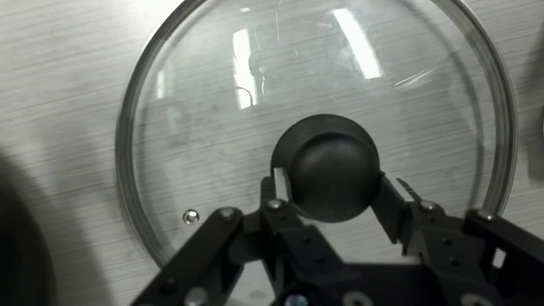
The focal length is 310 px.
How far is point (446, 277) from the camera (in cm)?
8.0
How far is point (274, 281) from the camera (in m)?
0.116
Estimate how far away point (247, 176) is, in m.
0.213
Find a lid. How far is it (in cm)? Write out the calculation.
Location: (253, 64)
Edges: (116, 141), (508, 81)
Size in pixels = sqrt((508 - 116)**2 + (141 - 81)**2) = 397 px
Physical size ~ 24.1 cm
Distance = focal length * physical size / size in pixels = 310 * 24.1 / 397 = 18.8 cm
